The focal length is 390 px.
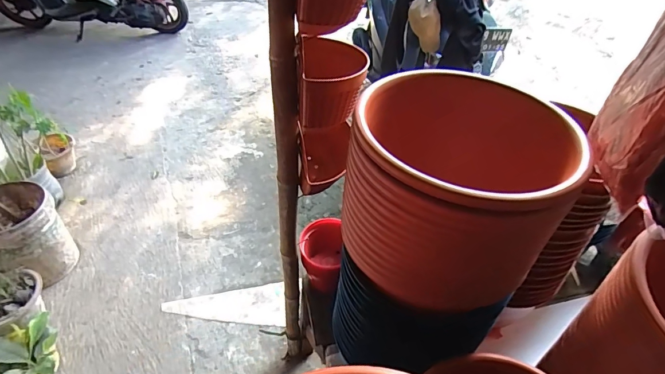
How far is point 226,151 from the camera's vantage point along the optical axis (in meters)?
2.332

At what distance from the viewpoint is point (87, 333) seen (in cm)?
148.4

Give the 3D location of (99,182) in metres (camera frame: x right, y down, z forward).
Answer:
(-1.197, -0.025, 2.027)

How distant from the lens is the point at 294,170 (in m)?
0.859

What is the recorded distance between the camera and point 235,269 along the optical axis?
1.739 meters

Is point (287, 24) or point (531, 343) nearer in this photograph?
point (287, 24)

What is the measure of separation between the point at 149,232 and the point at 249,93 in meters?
1.288

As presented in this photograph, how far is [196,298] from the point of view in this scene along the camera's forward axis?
1.637 meters

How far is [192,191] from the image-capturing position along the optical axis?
203.4 centimetres

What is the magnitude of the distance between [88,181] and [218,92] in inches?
41.12

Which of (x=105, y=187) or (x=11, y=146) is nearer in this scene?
(x=11, y=146)

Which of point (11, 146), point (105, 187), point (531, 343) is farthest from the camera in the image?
point (105, 187)

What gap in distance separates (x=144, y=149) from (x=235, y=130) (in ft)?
1.729

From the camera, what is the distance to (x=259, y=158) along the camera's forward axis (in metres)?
2.305

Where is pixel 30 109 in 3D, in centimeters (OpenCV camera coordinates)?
(-128.0, -32.9, 167.1)

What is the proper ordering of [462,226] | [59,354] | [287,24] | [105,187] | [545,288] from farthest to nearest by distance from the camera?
[105,187] → [59,354] → [545,288] → [287,24] → [462,226]

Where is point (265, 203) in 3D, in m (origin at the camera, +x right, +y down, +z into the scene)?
(-0.348, 0.088, 2.057)

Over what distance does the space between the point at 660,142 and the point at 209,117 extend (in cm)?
238.9

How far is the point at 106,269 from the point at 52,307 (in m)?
0.231

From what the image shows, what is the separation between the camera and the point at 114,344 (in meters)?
1.454

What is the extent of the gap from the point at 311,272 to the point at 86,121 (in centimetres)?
198.4

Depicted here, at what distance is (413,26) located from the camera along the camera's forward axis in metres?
1.737

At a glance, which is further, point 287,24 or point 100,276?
point 100,276
